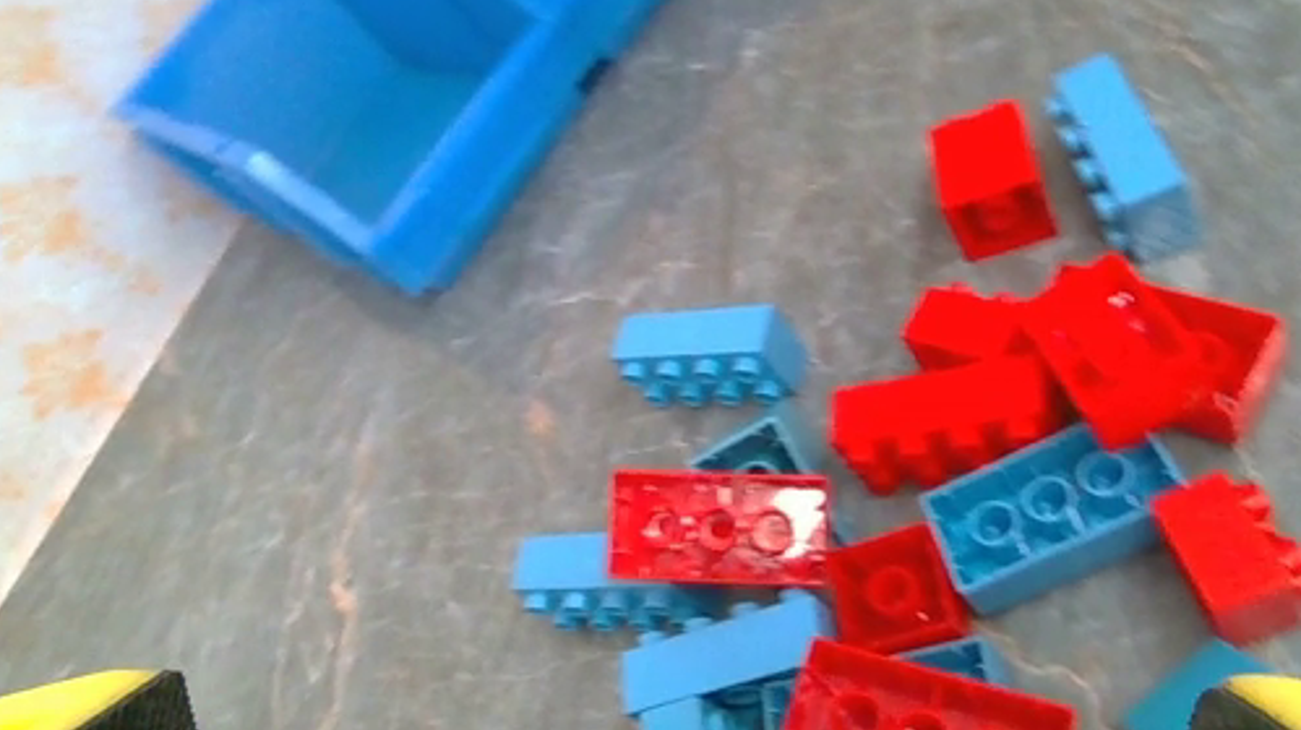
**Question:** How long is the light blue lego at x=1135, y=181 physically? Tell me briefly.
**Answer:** 0.070 m, roughly.

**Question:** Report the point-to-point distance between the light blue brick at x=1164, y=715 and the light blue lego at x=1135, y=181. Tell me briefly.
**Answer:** The distance is about 0.152 m.

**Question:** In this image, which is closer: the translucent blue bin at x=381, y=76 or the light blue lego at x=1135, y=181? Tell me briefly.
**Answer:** Pretty sure it's the light blue lego.

